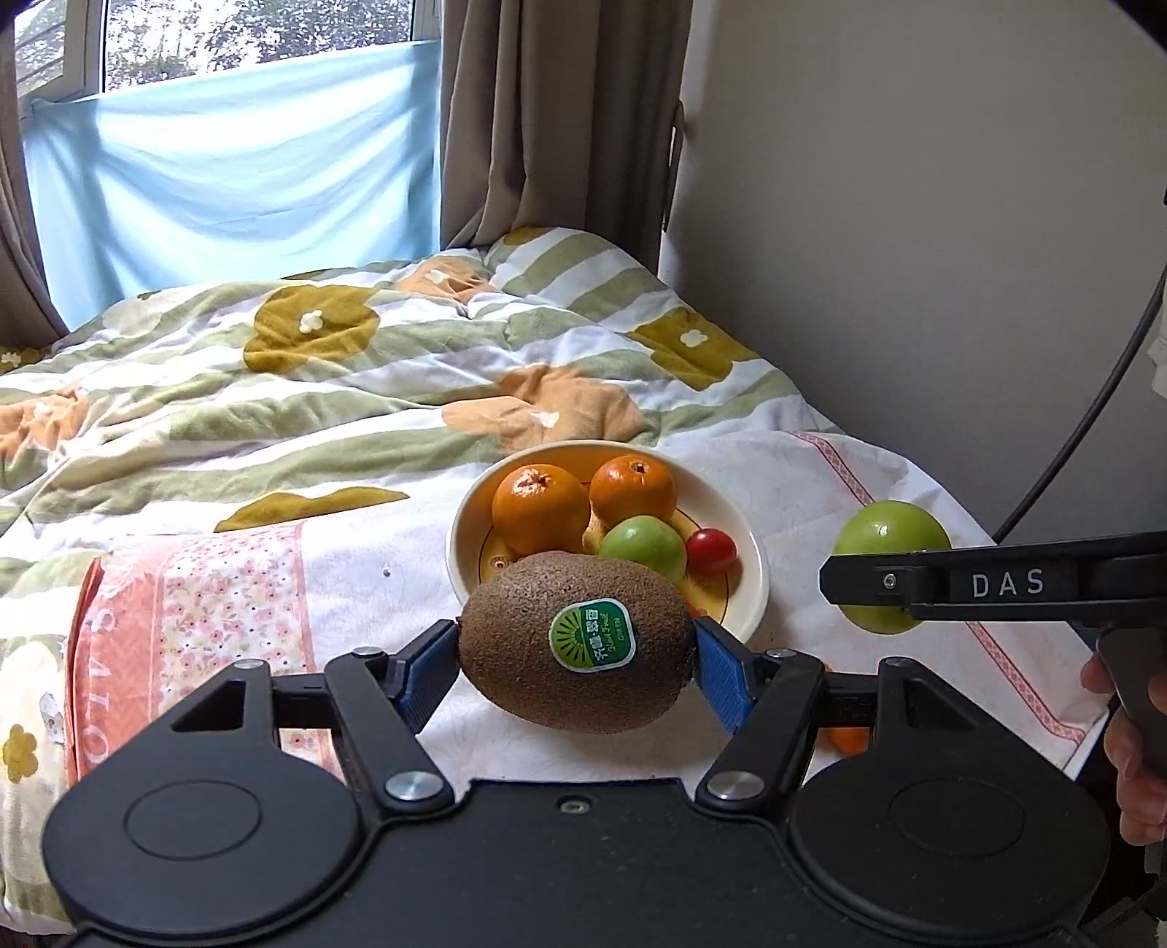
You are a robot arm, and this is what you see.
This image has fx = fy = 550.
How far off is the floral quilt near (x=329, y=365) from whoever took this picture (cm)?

roughly 78.8 cm

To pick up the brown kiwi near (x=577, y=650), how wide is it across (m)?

roughly 0.059 m

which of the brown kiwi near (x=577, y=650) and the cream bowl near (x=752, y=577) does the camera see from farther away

the cream bowl

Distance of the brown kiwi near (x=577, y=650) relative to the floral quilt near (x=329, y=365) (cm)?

roughly 81.2 cm

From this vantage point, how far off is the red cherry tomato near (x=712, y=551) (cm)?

roughly 34.1 cm

